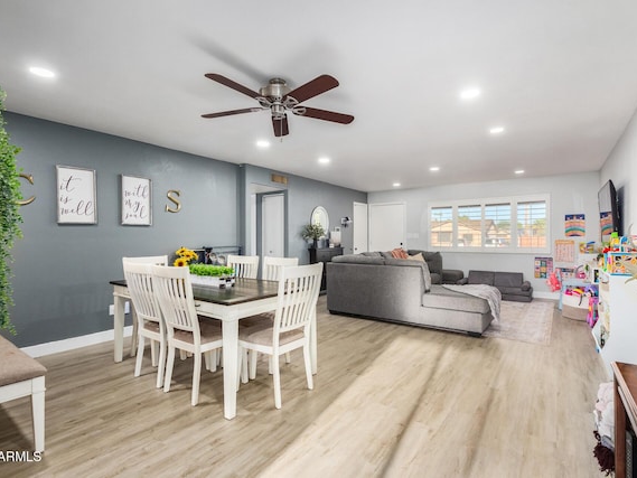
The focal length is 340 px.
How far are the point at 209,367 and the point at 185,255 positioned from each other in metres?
1.13

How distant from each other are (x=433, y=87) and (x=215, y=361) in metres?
2.99

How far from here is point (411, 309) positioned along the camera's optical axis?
4.45 metres

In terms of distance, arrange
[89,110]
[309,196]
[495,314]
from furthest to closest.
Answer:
[309,196], [495,314], [89,110]

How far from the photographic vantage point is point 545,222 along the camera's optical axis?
265 inches

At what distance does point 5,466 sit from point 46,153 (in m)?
2.93

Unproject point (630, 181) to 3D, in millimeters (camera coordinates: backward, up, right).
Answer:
(-3445, 582, 3185)

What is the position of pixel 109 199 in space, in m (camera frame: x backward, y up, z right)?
(-4.00, 0.46, -2.46)

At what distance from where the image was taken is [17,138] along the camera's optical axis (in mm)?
3341

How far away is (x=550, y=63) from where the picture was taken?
233cm

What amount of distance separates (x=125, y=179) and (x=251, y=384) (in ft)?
9.65

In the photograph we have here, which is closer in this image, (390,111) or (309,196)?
(390,111)

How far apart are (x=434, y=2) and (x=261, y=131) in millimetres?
2482

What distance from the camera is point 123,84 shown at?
267 centimetres

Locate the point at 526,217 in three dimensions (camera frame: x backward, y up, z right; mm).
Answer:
(-6951, 436, 4278)

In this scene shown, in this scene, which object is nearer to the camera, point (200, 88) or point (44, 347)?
point (200, 88)

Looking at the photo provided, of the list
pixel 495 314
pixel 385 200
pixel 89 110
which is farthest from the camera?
pixel 385 200

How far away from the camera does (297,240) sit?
21.8 feet

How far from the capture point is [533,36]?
201cm

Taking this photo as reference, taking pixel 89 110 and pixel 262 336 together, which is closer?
pixel 262 336

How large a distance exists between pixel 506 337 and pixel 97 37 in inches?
186

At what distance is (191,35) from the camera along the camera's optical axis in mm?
2021

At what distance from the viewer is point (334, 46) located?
212 centimetres
